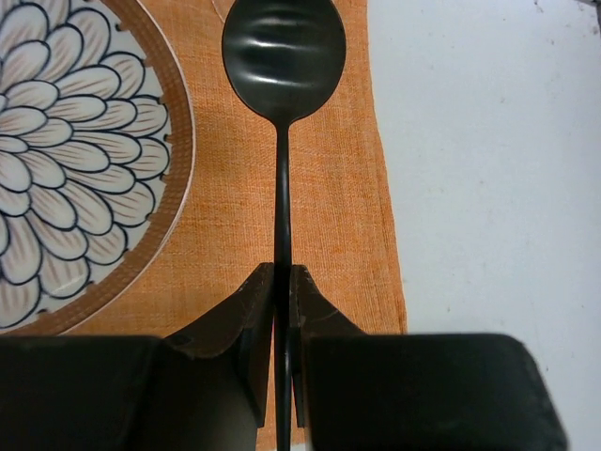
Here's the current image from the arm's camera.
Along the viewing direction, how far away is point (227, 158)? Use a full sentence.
Point (227, 158) lies at roughly 222 mm from the camera.
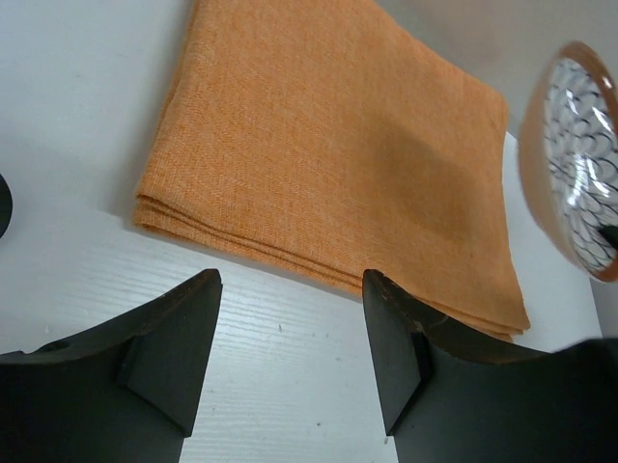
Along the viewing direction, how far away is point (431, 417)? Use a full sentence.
Point (431, 417) lies at roughly 72 mm from the camera.
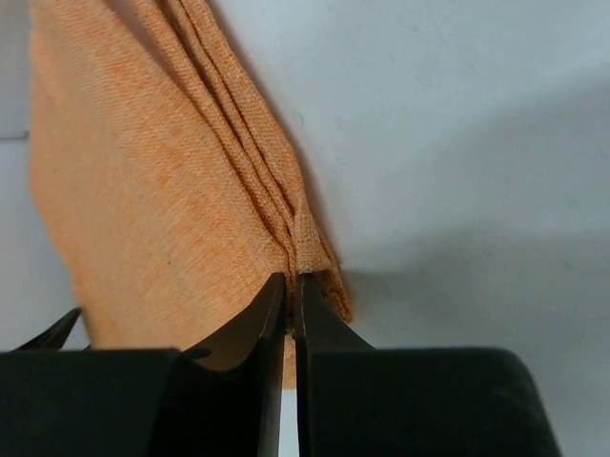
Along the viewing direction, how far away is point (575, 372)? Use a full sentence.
Point (575, 372) lies at roughly 94 mm from the camera.
